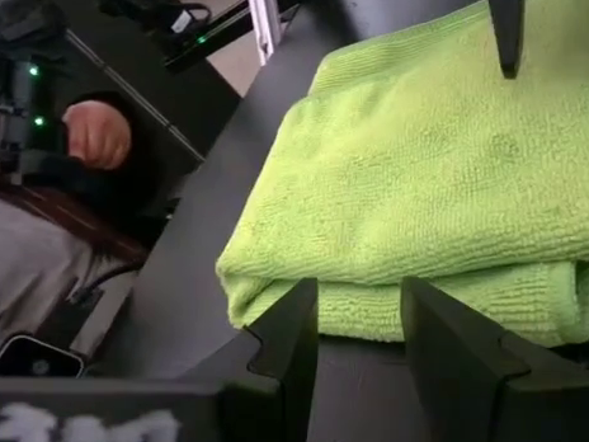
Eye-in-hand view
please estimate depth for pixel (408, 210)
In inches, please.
Roughly 5.4 inches.
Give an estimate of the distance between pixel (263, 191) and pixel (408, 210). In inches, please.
Roughly 3.3 inches.
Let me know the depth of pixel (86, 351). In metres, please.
Roughly 0.254 metres.
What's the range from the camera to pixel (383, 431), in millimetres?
Roughly 120 millimetres.
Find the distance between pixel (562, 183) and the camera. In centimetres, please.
Roughly 10.8 centimetres.
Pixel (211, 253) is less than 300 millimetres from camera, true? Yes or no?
Yes.
